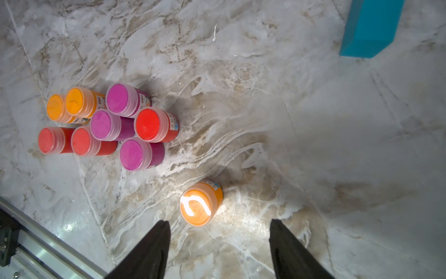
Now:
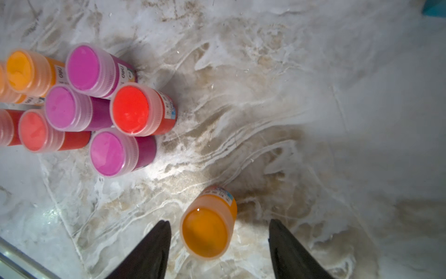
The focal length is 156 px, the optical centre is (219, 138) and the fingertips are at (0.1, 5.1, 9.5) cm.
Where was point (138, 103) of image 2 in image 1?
[153, 120]
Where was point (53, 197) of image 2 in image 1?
[86, 193]
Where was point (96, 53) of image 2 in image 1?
[125, 88]
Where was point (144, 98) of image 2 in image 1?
[156, 116]
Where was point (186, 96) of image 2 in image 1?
[186, 114]
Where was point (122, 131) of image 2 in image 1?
[141, 139]
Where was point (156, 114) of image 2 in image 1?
[164, 127]
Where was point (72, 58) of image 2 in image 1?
[110, 92]
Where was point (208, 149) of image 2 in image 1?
[201, 151]
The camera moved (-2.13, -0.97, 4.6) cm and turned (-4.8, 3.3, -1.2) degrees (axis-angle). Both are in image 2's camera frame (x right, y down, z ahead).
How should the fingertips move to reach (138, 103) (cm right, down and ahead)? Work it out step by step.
In image 1: (153, 120)
Lens distortion: small
With the camera's turn undone = (153, 120) rotated by (4.8, -3.3, 1.2) degrees = (142, 104)
Shift in x = 142 − 138 = 4 px, too small to triangulate
Depth by eye ≈ 10.2 cm
Right of the camera ≈ -5.3 cm
Down from the camera ≈ -2.1 cm
Offset = (right, down, depth) − fingertips = (-5.3, -2.1, 10.2) − (0.1, 5.1, 9.5) = (-5.4, -7.2, 0.7) cm
Between the fingers? no
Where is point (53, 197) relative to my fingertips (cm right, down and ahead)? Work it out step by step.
In image 1: (86, 193)
Lens distortion: small
With the camera's turn undone = (86, 193) rotated by (4.8, -3.3, 1.2) degrees = (72, 178)
Shift in x = 72 − 53 = 19 px
Pixels from centre = 72 − 219 = -147 px
Depth = (focal length × move right − pixels from centre × move ahead) / shift = (156 × (-2.13) − (-147) × 4.6) / 19 = (-332.28 − (-676.2)) / 19 = 343.92 / 19 = 18.1 cm
Right of the camera ≈ -19.4 cm
Down from the camera ≈ 6.4 cm
Offset = (right, down, depth) − fingertips = (-19.4, 6.4, 18.1) − (0.1, 5.1, 9.5) = (-19.5, 1.3, 8.6) cm
Between the fingers? no
